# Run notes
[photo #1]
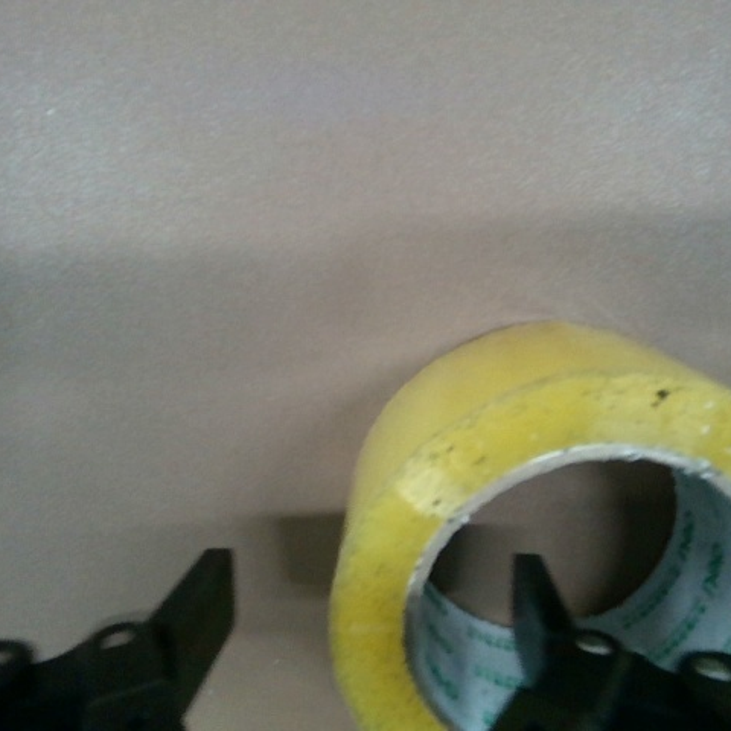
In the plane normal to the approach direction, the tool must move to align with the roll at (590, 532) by 6.0 centimetres right and 1.8 centimetres up.
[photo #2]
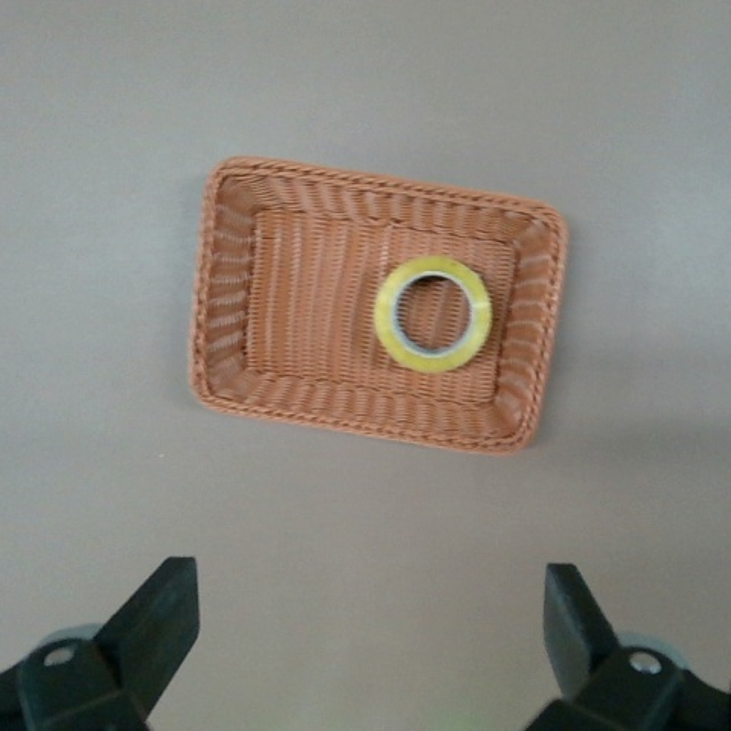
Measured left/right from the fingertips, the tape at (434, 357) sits 3.4 centimetres right.
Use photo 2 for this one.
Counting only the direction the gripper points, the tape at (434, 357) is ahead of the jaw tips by 42.1 centimetres.
